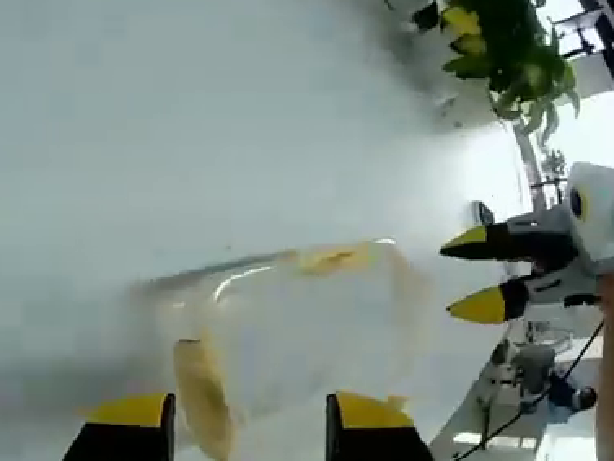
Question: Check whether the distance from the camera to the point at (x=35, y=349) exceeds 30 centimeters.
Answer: no

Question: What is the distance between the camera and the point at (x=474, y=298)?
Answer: The depth is 24.7 centimeters.

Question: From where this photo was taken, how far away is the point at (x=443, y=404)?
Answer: 43.9 centimeters or so.

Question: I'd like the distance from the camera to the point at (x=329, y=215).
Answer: It's roughly 31.1 centimeters from the lens.

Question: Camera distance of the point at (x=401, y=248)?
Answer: About 39.4 centimeters from the camera.

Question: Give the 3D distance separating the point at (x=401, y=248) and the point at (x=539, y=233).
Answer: Just about 17.1 centimeters.

